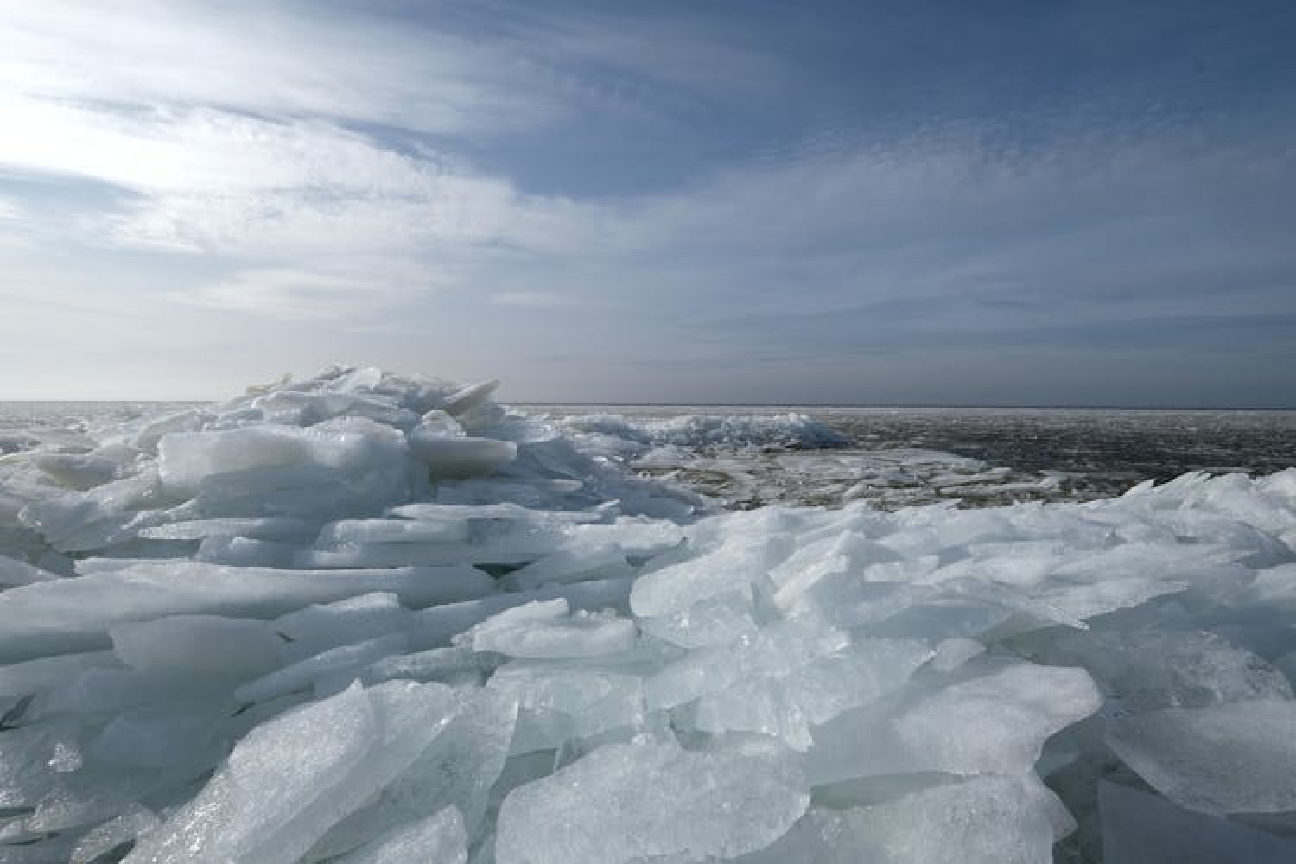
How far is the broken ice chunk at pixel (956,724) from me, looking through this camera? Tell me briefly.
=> Depth: 4.5 ft.
